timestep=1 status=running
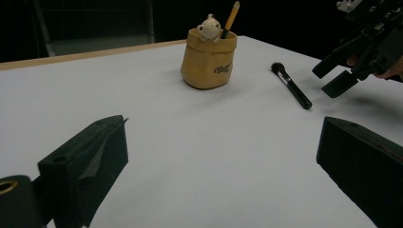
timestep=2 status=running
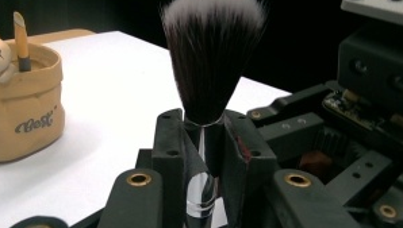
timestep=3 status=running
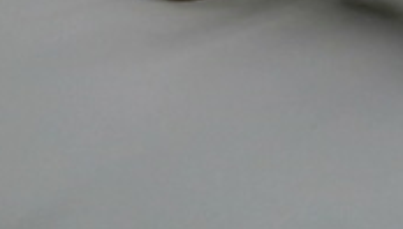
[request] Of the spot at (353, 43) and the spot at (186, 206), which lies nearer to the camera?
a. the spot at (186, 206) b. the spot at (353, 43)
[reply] a
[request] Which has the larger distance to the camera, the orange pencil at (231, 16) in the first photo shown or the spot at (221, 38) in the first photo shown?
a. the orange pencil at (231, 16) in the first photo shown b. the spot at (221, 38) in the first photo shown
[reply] b
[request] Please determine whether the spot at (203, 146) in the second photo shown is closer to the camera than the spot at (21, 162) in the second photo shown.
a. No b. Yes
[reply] b
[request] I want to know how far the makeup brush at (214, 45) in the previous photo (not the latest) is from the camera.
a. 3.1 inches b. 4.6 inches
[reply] a
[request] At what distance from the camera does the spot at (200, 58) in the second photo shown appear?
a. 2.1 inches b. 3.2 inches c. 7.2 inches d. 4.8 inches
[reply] b
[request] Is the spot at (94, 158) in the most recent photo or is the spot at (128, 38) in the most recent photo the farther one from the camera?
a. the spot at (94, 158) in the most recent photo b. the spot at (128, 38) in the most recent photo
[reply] b
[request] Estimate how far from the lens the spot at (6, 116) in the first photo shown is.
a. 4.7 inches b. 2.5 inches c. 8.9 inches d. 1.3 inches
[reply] c
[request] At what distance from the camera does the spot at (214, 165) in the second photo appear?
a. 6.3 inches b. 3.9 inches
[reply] b
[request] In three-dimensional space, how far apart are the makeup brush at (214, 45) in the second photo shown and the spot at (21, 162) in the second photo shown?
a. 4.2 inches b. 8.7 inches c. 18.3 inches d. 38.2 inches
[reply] b
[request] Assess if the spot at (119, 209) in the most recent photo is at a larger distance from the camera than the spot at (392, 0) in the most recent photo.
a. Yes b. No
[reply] b
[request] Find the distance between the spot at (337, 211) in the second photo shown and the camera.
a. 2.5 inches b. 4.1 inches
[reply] a
